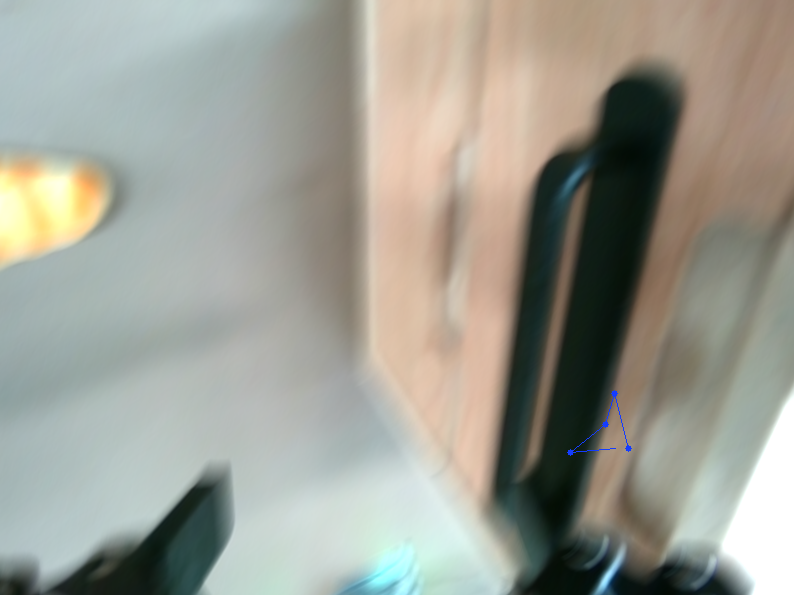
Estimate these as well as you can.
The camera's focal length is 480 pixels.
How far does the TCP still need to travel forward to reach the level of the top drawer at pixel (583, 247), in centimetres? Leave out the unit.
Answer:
2.3
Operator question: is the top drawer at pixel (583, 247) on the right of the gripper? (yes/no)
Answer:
yes
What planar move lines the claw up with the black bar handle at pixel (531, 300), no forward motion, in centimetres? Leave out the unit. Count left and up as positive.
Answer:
-5.6, 5.3
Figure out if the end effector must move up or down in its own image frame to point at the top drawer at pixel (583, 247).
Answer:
up
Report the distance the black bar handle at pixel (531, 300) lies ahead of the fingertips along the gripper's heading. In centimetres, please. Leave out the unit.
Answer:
0.7
